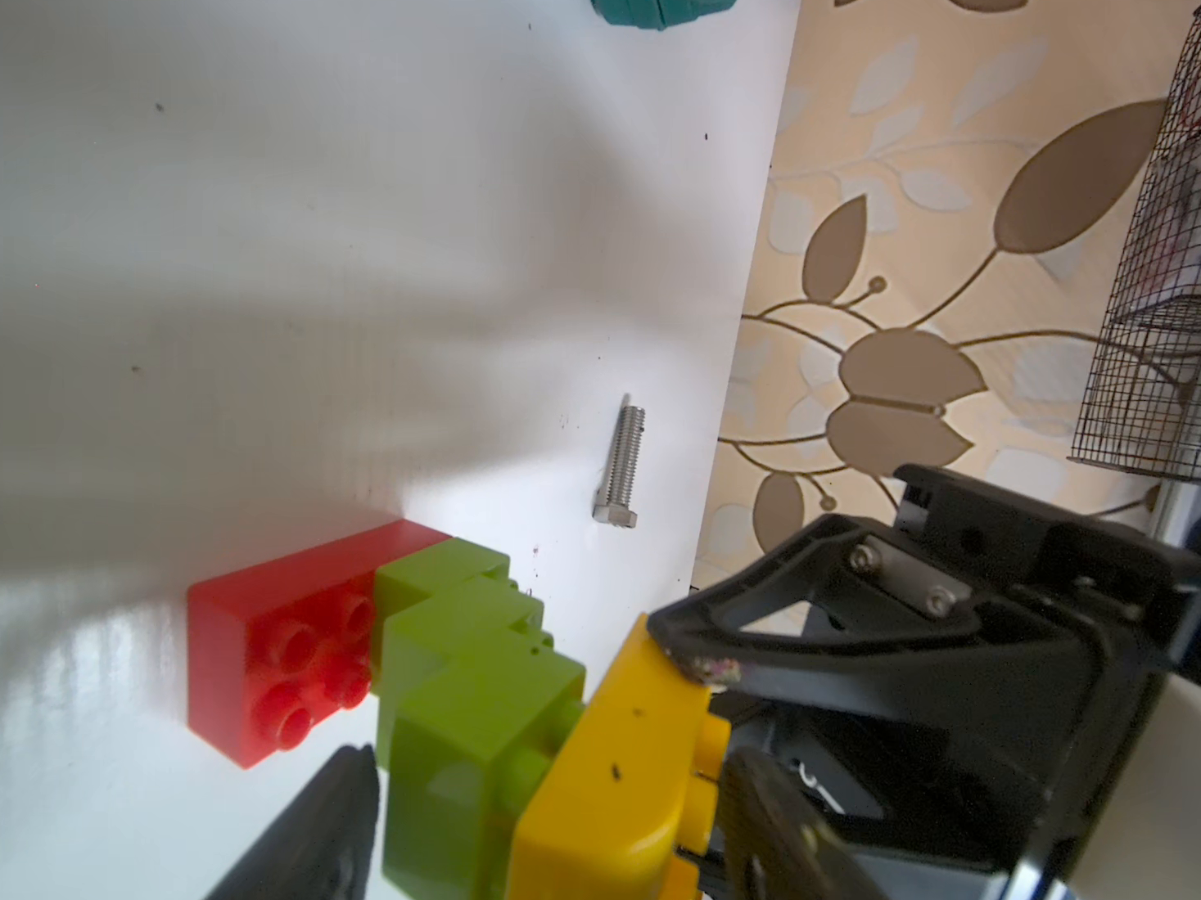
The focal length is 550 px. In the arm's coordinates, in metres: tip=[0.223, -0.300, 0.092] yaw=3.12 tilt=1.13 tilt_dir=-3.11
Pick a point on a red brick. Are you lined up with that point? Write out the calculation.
Red brick: at (277, 646)
Spot straight below the gripper: (324, 673)
Gap right in the picture ≈ -0.008 m
Gap up in the picture ≈ 0.013 m
Picture right, in the arm's axes = (cos(yaw), sin(yaw)) = (cos(3.12), sin(3.12)) = (-1.000, 0.022)
Picture up, in the arm's axes = (-sin(yaw), cos(yaw)) = (-0.022, -1.000)
Move = gap right * picture right + gap up * picture up = -0.008 * (-1.000, 0.022) + 0.013 * (-0.022, -1.000) = (0.008, -0.013) m
Target = tip + move = (0.223, -0.300) + (0.008, -0.013) = (0.231, -0.313) m
Length of the move = sqrt(0.008^2 + (-0.013)^2) = 0.015 m
Lined up (within 0.02 m)? 0.015 < 0.02, so yes
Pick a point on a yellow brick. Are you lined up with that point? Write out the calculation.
Yellow brick: at (609, 783)
Spot straight below the gripper: (324, 673)
Gap right in the picture ≈ -0.008 m (as if seen from straight overhead; perspective puts the point's pixel right of the landing spot)
Gap up in the picture ≈ 0.016 m (as if seen from straight overhead; perspective puts the point's pixel below the landing spot)
Picture right, in the arm's axes = (cos(yaw), sin(yaw)) = (cos(3.12), sin(3.12)) = (-1.000, 0.022)
Picture up, in the arm's axes = (-sin(yaw), cos(yaw)) = (-0.022, -1.000)
Move = gap right * picture right + gap up * picture up = -0.008 * (-1.000, 0.022) + 0.016 * (-0.022, -1.000) = (0.008, -0.016) m
Target = tip + move = (0.223, -0.300) + (0.008, -0.016) = (0.231, -0.316) m
Length of the move = sqrt(0.008^2 + (-0.016)^2) = 0.018 m
Lined up (within 0.02 m)? 0.018 < 0.02, so yes
